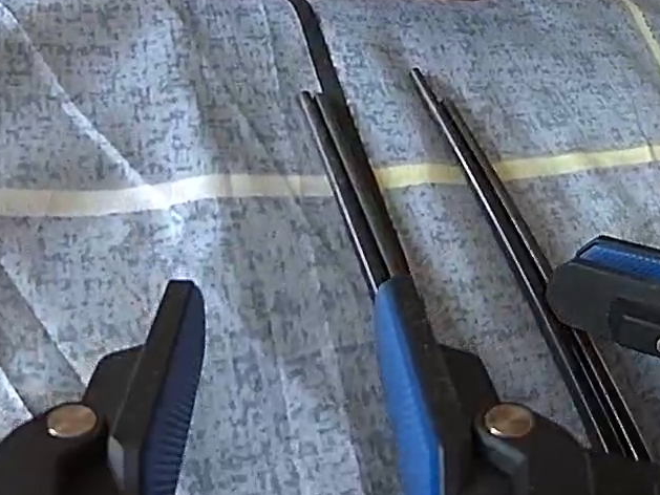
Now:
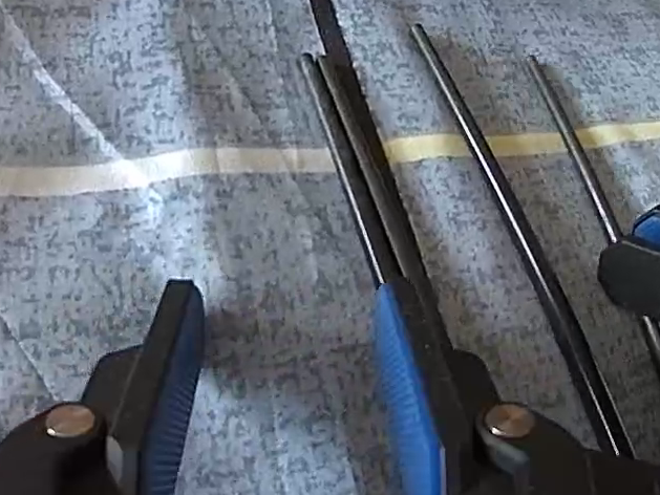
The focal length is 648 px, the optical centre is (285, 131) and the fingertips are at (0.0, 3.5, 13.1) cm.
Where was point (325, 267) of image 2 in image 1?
[326, 279]
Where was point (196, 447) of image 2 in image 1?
[220, 434]
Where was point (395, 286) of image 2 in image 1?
[393, 293]
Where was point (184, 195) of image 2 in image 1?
[202, 215]
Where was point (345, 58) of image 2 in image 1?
[339, 95]
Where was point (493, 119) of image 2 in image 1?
[473, 148]
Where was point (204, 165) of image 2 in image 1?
[219, 190]
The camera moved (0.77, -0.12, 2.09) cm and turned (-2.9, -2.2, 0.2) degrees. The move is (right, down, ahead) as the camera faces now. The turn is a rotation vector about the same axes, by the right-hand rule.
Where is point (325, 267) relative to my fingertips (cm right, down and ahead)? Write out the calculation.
Match in image 1: (326, 279)
Lens distortion: small
Without the rotation = (326, 279) rotated by (2.9, 2.2, -0.2) degrees = (351, 245)
Disparity in x = 351 − 325 = 26 px
Pixels from centre = 351 − 285 = 66 px
Depth = (focal length × move right − pixels from centre × move ahead) / disparity = (648 × 0.77 − 66 × 2.09) / 26 = (498.96 − 137.94) / 26 = 361.02 / 26 = 13.9 cm
Right of the camera = (x − centre x) × depth / focal length = (325 − 285) × 13.9 / 648 = 0.9 cm
Down from the camera = (y − centre y) × depth / focal length = (267 − 131) × 13.9 / 648 = 2.9 cm
Offset = (right, down, depth) − fingertips = (0.9, 2.9, 13.9) − (0.0, 3.5, 13.1) = (0.9, -0.6, 0.8) cm
Would the fingertips close on that exact spot? maybe
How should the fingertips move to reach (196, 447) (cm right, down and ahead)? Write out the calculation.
Match in image 1: (220, 434)
Lens distortion: noticeable, but triangulation still works here
Without the rotation = (220, 434) rotated by (2.9, 2.2, -0.2) degrees = (247, 394)
Disparity in y = 394 − 447 = -53 px
Pixels from centre = 394 − 131 = 263 px
Depth = (focal length × move down − pixels from centre × move ahead) / disparity = (648 × (-0.12) − 263 × 2.09) / (-53) = (-77.76 − 549.67) / (-53) = -627.43 / (-53) = 11.8 cm
Right of the camera ≈ -1.8 cm
Down from the camera ≈ 6.3 cm
Offset = (right, down, depth) − fingertips = (-1.8, 6.3, 11.8) − (0.0, 3.5, 13.1) = (-1.8, 2.8, -1.3) cm
Would the fingertips close on that exact spot? no
